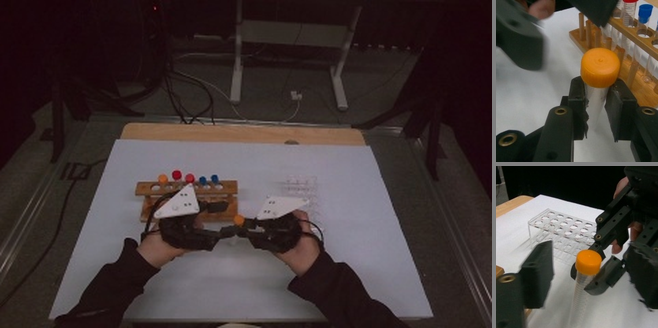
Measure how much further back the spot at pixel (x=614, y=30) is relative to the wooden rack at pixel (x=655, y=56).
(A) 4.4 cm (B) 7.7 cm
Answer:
B
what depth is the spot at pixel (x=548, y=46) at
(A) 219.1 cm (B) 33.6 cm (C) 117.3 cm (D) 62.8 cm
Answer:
B
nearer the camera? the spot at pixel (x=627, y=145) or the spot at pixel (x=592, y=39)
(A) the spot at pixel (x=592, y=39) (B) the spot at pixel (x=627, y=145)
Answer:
B
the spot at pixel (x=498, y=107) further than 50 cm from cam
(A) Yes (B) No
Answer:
B
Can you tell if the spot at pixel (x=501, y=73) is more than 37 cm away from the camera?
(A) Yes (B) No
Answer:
B
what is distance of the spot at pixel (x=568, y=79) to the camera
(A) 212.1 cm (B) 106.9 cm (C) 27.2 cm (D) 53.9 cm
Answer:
C
